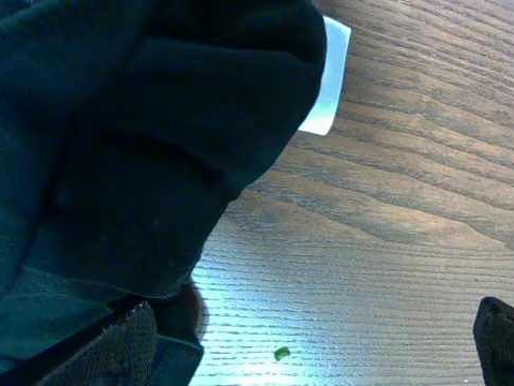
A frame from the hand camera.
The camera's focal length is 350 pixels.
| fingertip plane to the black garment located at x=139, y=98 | 4.9cm |
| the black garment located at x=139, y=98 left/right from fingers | left: 5.6cm |
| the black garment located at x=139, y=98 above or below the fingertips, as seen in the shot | above |
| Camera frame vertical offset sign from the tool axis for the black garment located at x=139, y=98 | up |
